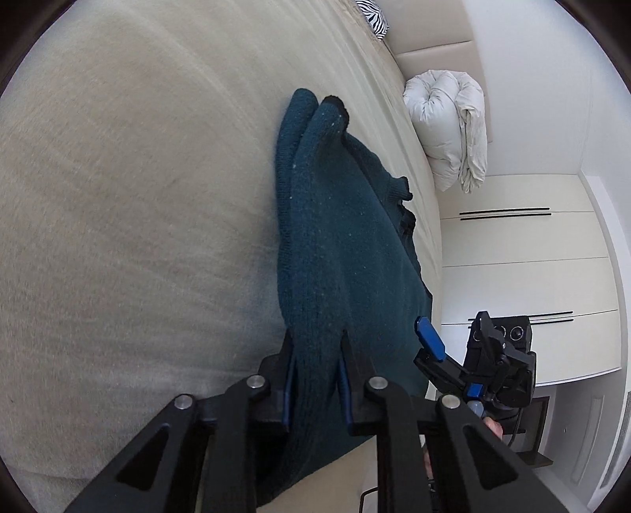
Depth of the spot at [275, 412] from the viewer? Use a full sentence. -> The z-distance from the camera to the spot at [275, 412] is 6.7 cm.
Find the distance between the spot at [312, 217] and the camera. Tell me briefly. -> The camera depth at the spot at [312, 217] is 12.7 cm.
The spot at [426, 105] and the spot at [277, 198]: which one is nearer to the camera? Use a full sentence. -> Weighing the spot at [426, 105] against the spot at [277, 198] for camera distance, the nearer is the spot at [277, 198].
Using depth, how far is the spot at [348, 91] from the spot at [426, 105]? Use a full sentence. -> The spot at [348, 91] and the spot at [426, 105] sit about 97.7 cm from each other.
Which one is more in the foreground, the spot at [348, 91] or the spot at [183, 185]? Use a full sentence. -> Of the spot at [348, 91] and the spot at [183, 185], the shallower in depth is the spot at [183, 185].
